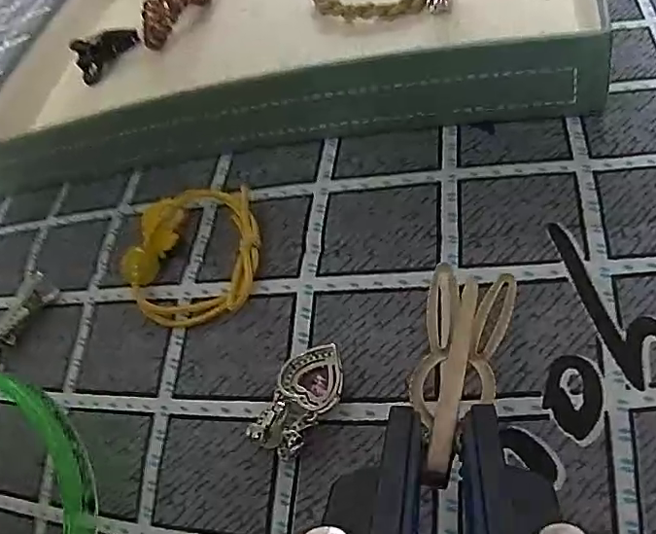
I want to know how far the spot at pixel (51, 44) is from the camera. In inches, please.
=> It's 12.4 inches away.
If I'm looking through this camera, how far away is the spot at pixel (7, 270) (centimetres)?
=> It's 23.7 centimetres away.
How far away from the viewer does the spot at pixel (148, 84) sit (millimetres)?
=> Looks like 275 millimetres.
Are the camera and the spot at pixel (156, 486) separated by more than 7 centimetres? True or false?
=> True
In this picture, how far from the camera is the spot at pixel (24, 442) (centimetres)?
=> The spot at pixel (24, 442) sits about 18.5 centimetres away.
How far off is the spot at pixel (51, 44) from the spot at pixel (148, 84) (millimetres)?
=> Just about 99 millimetres.
